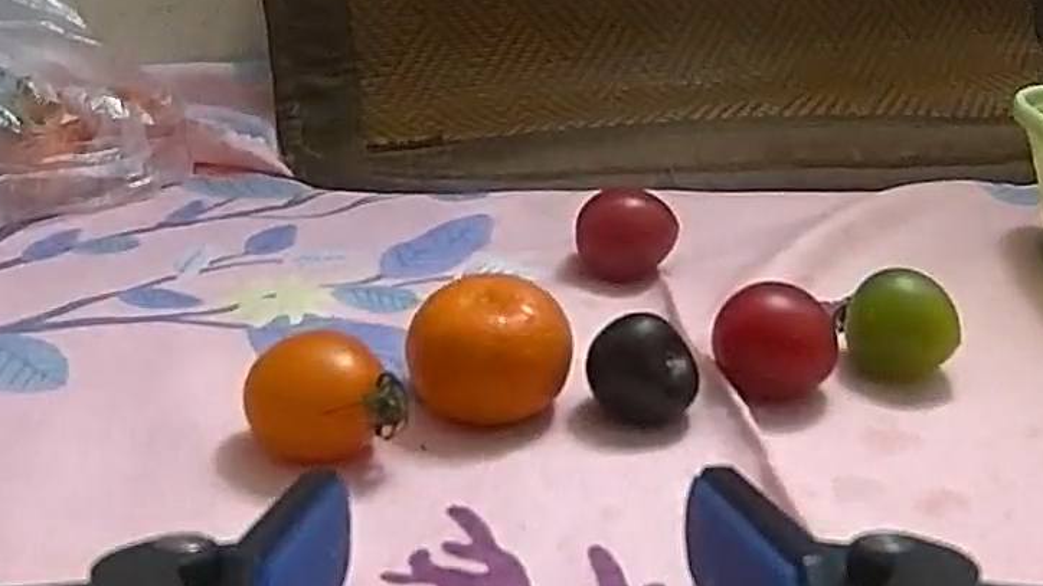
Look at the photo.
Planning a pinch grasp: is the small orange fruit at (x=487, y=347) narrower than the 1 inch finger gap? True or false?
False.

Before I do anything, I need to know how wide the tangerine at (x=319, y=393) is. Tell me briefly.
The width of the tangerine at (x=319, y=393) is 1.3 inches.

